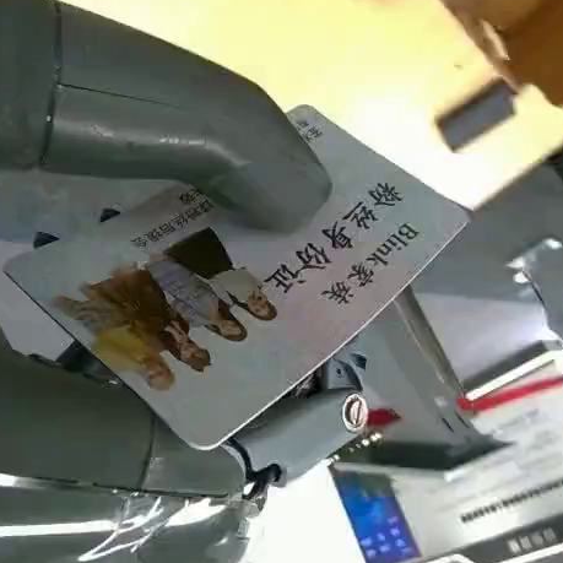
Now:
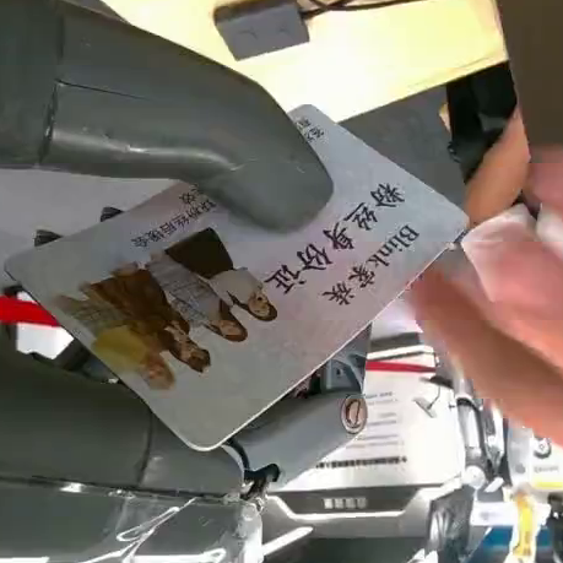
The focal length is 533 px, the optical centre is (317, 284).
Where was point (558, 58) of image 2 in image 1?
out of view
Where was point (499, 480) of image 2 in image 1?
out of view
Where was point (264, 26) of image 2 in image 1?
[475, 118]
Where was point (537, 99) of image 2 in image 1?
out of view
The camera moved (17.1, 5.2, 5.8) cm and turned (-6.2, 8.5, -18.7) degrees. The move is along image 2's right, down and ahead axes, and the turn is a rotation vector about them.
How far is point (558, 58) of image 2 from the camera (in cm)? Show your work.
In image 1: out of view, so can't triangulate
Depth: about 26.1 cm
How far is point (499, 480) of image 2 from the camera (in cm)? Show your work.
In image 1: out of view, so can't triangulate
Depth: about 202.0 cm
